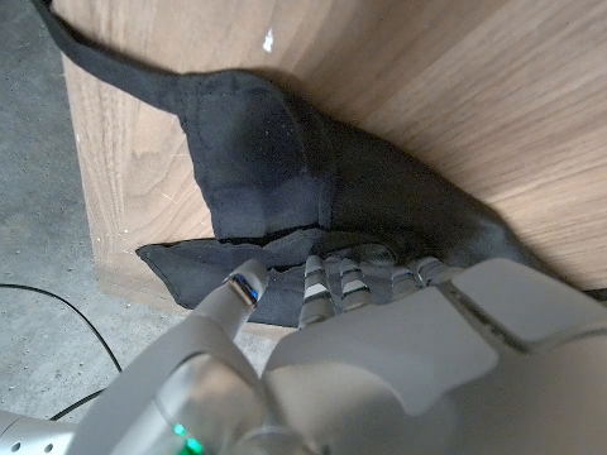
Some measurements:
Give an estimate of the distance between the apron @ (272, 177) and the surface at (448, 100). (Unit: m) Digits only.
0.08
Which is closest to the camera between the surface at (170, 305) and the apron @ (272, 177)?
apron @ (272, 177)
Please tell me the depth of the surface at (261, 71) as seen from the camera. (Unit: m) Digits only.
0.11
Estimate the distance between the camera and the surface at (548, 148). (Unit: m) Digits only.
0.11
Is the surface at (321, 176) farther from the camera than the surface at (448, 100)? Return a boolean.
True
